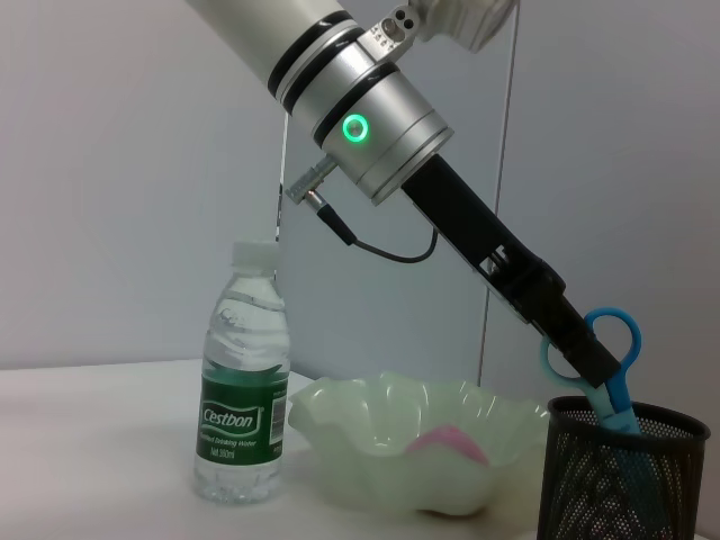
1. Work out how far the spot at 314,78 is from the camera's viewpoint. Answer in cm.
32.8
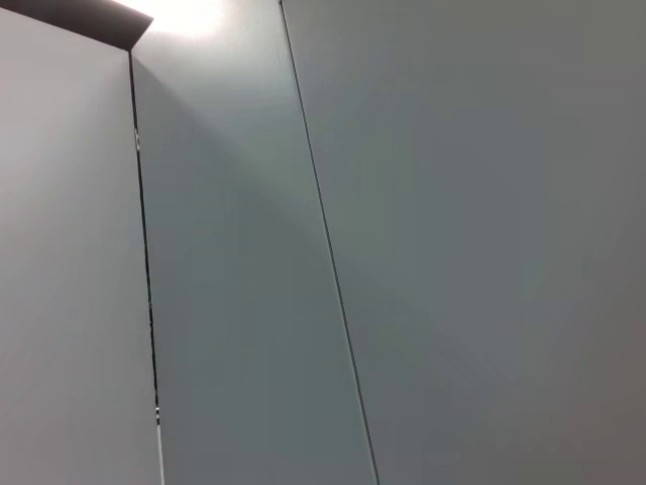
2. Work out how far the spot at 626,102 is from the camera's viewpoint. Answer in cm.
44.3
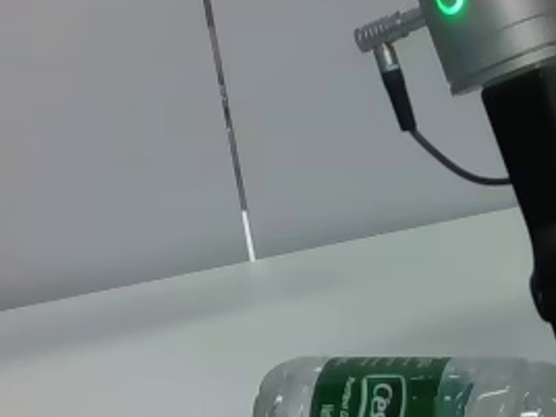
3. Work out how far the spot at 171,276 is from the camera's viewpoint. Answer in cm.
93.7
